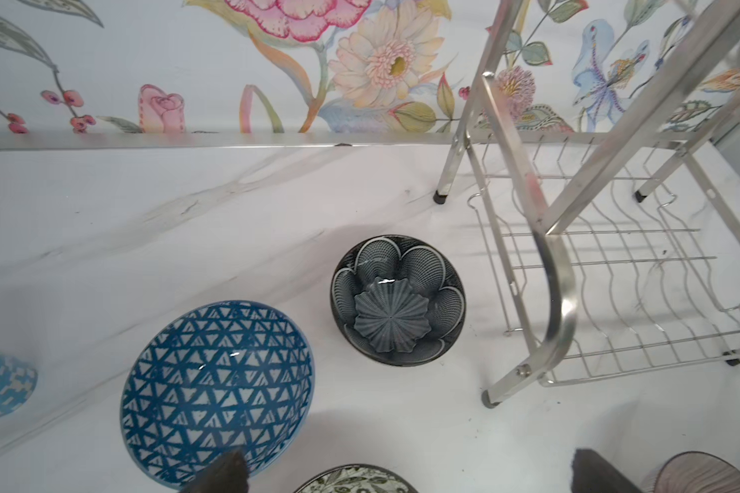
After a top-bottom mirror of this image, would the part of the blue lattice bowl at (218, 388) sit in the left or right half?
Left.

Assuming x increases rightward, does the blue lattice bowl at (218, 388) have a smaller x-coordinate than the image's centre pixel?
Yes.

